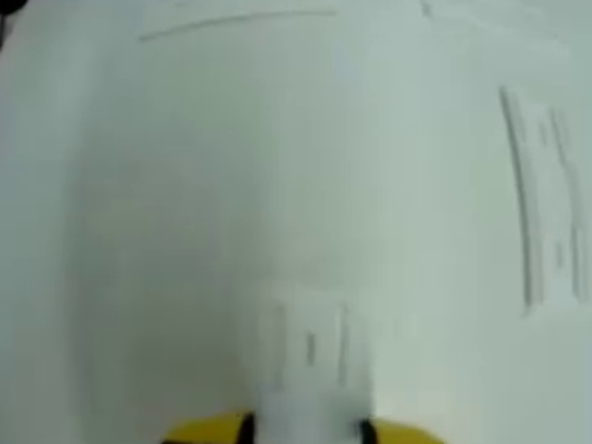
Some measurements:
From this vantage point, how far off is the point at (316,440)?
112 mm
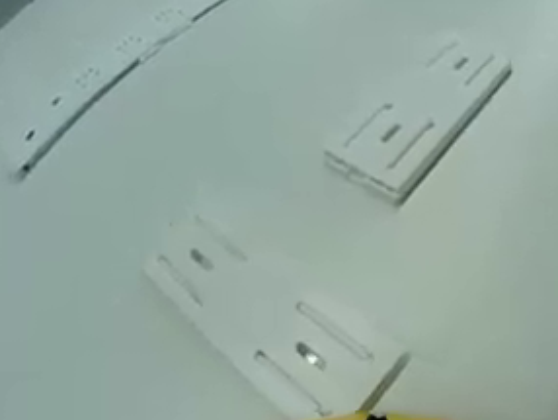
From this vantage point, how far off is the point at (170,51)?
284 mm
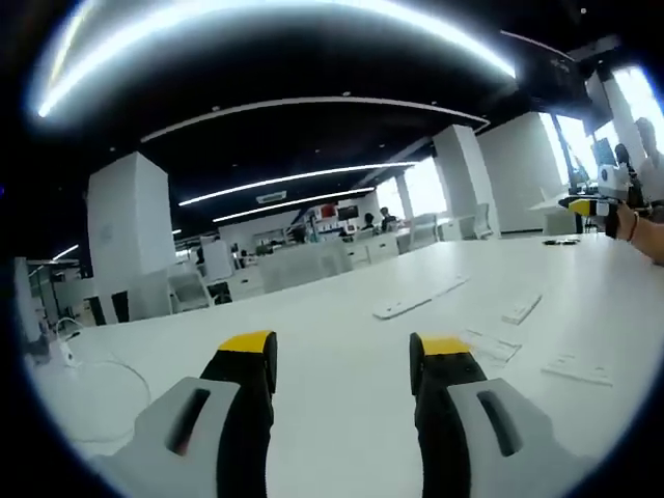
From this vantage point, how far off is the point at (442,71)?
2134 mm
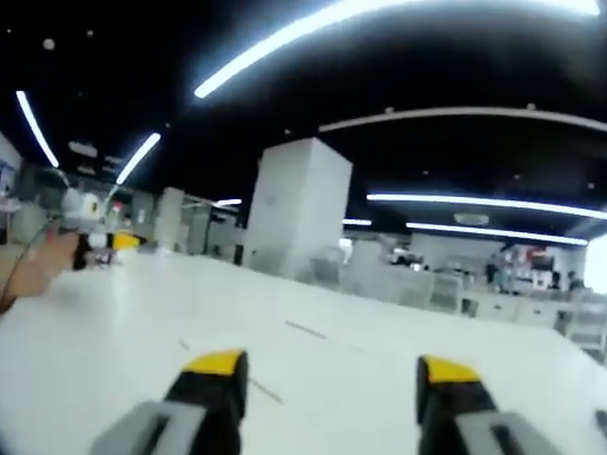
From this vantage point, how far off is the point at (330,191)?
3411 mm
